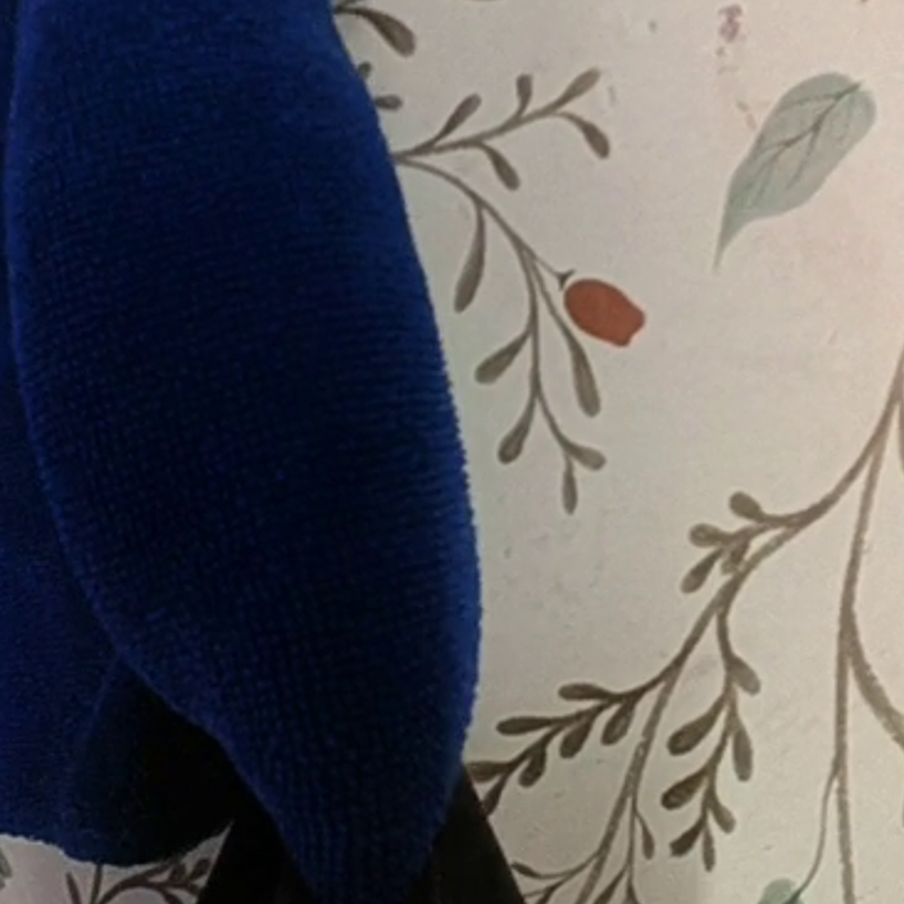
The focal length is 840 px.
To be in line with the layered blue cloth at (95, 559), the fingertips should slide 2.4 centimeters to the left.
